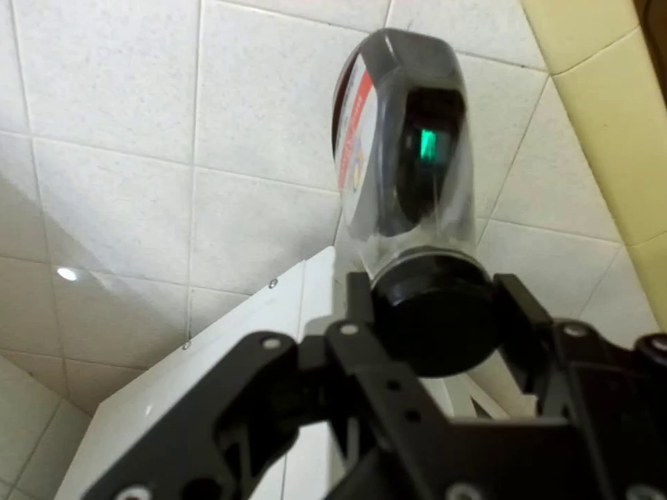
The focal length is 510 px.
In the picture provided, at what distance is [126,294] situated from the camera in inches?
16.54

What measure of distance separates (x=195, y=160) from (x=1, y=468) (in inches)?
12.49

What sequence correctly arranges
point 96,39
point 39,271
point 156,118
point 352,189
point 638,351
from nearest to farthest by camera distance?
point 638,351 < point 352,189 < point 96,39 < point 156,118 < point 39,271

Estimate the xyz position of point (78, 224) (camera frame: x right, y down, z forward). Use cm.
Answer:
(-19.1, -1.9, 38.3)

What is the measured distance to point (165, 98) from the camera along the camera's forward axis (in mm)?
328

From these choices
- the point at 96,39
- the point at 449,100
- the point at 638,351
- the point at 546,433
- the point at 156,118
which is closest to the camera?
the point at 546,433

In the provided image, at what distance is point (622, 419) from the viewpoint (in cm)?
8.7

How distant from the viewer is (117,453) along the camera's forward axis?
0.373 metres

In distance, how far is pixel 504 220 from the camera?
0.375 m

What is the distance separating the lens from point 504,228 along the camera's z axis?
1.242 feet

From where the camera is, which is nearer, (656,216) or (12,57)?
(12,57)

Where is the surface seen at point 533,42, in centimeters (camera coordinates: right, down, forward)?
(12.0, -12.5, 30.5)

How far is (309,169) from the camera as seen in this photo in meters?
0.353

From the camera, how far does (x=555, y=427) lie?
0.310 feet

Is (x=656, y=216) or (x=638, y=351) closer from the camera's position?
(x=638, y=351)

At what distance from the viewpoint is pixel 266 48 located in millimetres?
309

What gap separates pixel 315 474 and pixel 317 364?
122 mm

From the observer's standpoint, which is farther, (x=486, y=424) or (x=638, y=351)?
(x=638, y=351)

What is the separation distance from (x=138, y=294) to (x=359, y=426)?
1.179ft

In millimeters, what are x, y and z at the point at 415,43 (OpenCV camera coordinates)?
(36, -92, 227)

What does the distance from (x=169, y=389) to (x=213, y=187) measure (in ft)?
0.512

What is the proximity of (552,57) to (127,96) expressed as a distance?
26.5 cm

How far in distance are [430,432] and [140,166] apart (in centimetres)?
32.2
